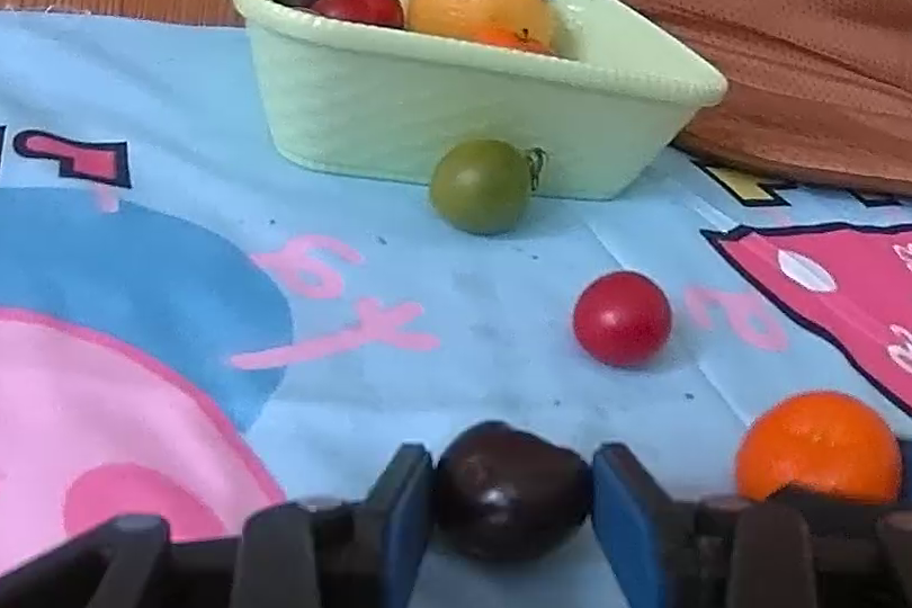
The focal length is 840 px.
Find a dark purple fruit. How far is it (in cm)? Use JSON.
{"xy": [507, 506], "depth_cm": 14.2}
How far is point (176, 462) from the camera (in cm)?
15.0
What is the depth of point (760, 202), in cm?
34.4
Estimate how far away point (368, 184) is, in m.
0.259
